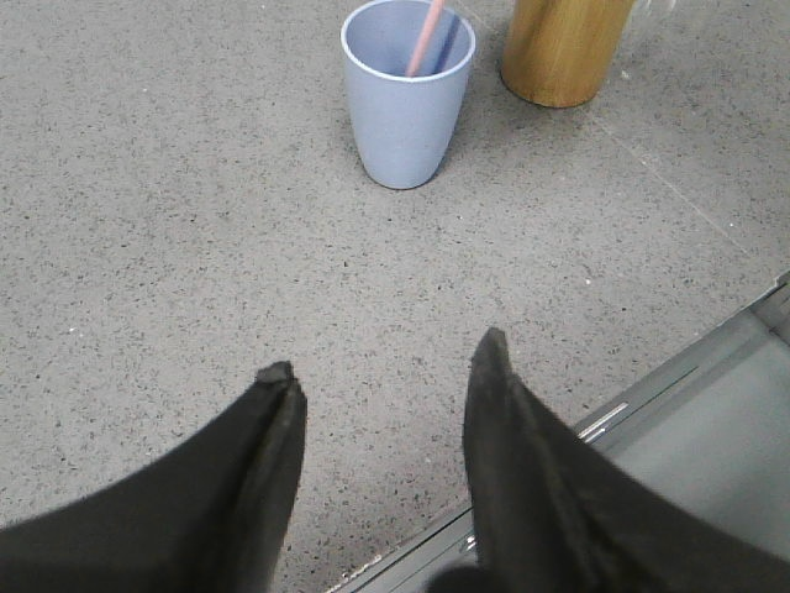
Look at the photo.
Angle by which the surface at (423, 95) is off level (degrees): 84 deg
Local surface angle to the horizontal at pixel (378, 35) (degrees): 86 deg
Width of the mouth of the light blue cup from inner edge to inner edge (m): 0.072m
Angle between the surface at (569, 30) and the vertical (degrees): 1 deg
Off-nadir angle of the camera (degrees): 32 deg
